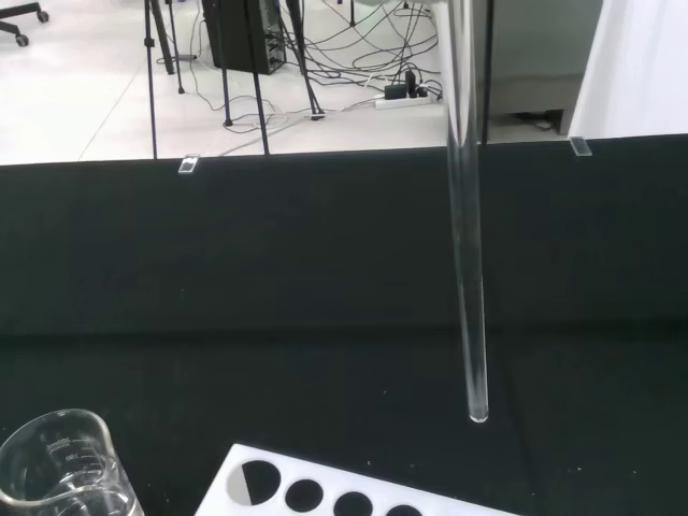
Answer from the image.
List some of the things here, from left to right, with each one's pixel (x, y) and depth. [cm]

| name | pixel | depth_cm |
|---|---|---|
| clear glass beaker | [65, 462] | 43.2 |
| black computer tower | [268, 45] | 286.2 |
| black tripod | [295, 15] | 254.9 |
| white power strip | [406, 102] | 265.3 |

